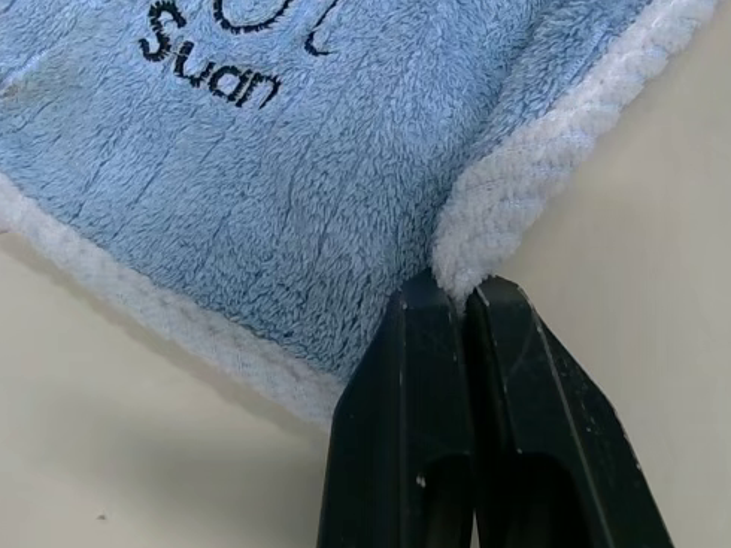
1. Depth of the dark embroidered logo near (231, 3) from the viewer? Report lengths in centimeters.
12.8
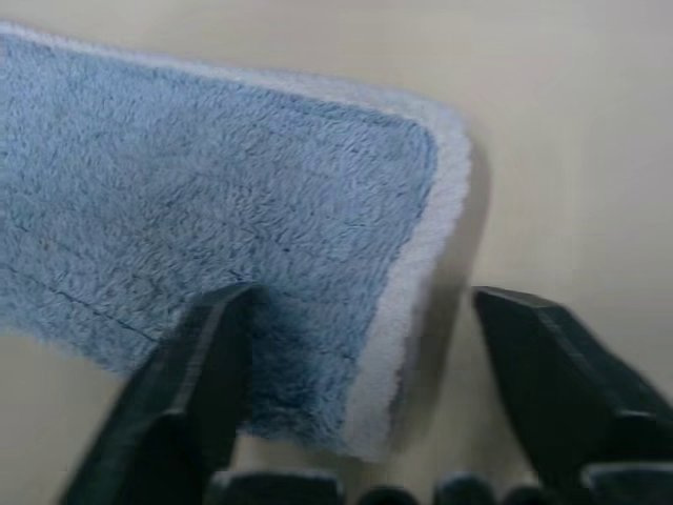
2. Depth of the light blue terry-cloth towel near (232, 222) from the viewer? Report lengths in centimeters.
10.9
